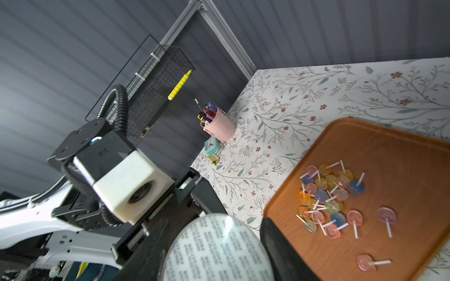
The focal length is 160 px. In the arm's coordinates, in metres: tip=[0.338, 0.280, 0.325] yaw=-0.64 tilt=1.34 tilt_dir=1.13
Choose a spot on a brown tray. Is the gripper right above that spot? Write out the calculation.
Brown tray: pixel (403, 161)
Spot straight below the gripper: (219, 227)
Offset right in the image ≈ 0.171 m
Offset up in the image ≈ 0.139 m
Image right, in the arm's axes = (cos(yaw), sin(yaw)) = (cos(-0.64), sin(-0.64)) = (0.802, -0.597)
Image up, in the arm's axes = (-sin(yaw), cos(yaw)) = (0.597, 0.802)
Move = offset right × image right + offset up × image up = 0.171 × (0.802, -0.597) + 0.139 × (0.597, 0.802) = (0.220, 0.009) m
Target = tip + move = (0.338, 0.280) + (0.220, 0.009) = (0.558, 0.289) m
Length of the move = √(0.220² + 0.009²) = 0.220 m
Lined up (within 0.02 m)? 0.220 ≥ 0.02, so no
